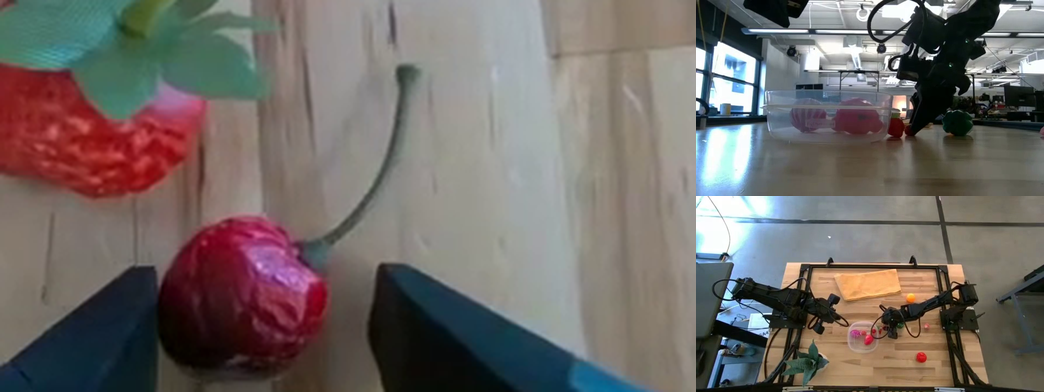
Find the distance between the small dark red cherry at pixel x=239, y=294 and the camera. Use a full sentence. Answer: Relative to the camera, the small dark red cherry at pixel x=239, y=294 sits at a depth of 97 mm.
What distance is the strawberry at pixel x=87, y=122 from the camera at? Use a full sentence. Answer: The distance between the lens and the strawberry at pixel x=87, y=122 is 100 mm.
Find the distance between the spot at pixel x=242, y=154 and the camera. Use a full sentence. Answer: In this image, the depth of the spot at pixel x=242, y=154 is roughly 119 mm.
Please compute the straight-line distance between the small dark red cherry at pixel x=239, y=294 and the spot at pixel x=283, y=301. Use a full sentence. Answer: Between the small dark red cherry at pixel x=239, y=294 and the spot at pixel x=283, y=301, the distance is 6 mm.
